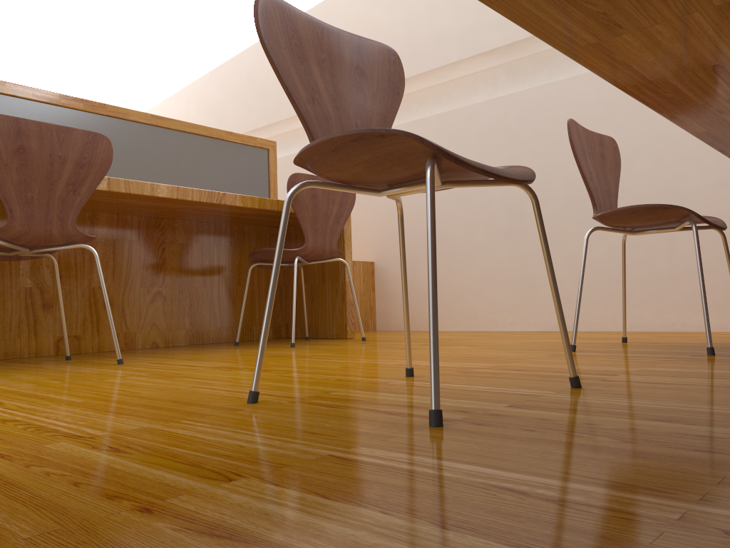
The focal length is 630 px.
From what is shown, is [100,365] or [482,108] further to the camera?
[482,108]

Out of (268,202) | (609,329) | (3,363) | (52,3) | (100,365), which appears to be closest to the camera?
(100,365)

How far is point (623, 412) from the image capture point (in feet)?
2.73

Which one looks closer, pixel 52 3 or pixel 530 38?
pixel 530 38

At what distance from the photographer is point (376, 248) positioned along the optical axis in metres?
3.82

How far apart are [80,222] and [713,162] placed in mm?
2562

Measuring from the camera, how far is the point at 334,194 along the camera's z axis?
8.68 feet

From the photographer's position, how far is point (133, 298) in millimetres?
2625

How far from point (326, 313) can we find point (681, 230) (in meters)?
1.64

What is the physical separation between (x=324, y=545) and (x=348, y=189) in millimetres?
746

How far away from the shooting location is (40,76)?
301 inches

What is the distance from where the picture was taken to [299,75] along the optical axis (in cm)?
110

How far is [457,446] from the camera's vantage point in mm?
662

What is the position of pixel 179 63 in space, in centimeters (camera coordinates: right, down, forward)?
(-163, -185, 556)

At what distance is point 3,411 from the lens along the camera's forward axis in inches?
39.7

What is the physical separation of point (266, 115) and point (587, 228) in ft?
8.33

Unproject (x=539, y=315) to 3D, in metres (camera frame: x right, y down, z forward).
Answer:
(0.85, 0.20, 3.10)

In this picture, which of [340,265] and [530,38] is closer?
[340,265]

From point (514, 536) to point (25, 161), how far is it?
172cm

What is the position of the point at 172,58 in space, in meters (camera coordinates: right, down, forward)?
(-1.72, -1.92, 5.64)

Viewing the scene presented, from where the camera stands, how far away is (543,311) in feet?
10.1

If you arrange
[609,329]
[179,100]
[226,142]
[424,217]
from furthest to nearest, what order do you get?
1. [179,100]
2. [424,217]
3. [226,142]
4. [609,329]

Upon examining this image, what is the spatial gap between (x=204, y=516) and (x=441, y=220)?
312cm
